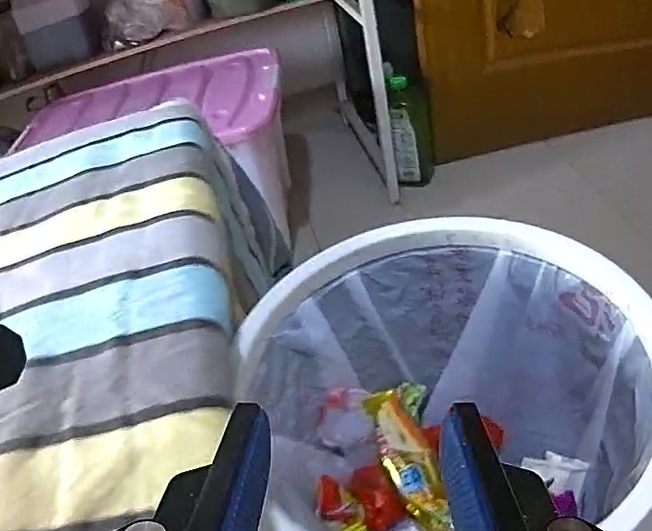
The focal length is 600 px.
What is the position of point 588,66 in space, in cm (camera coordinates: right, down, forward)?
(59.6, -45.8, 121.4)

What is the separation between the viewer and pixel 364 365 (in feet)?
1.35

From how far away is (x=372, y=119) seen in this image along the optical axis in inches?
51.79

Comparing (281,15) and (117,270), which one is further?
(281,15)

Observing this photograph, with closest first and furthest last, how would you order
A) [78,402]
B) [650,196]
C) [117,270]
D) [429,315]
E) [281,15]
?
[78,402] < [117,270] < [429,315] < [650,196] < [281,15]

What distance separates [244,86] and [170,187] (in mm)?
661

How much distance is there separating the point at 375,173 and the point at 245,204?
0.75 meters

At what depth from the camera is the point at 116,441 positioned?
0.24m

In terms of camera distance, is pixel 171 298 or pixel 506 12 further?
pixel 506 12

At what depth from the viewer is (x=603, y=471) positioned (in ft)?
1.10

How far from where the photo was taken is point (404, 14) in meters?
1.13

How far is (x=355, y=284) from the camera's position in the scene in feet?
1.25

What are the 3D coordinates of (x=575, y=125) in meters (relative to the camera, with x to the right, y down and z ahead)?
(0.589, -0.335, 1.301)

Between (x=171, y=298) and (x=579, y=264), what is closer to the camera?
(x=171, y=298)

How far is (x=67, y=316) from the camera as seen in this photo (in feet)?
1.00

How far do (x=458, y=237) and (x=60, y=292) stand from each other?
0.25 metres

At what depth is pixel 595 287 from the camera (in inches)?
12.77

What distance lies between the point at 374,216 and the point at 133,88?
0.56 metres

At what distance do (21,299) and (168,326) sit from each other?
0.11 metres

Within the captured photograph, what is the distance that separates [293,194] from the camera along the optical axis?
1.31 m

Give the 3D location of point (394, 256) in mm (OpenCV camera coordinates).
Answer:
(44, -6, 380)

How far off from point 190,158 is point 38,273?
0.469 ft

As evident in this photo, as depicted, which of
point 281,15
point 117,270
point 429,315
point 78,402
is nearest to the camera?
point 78,402
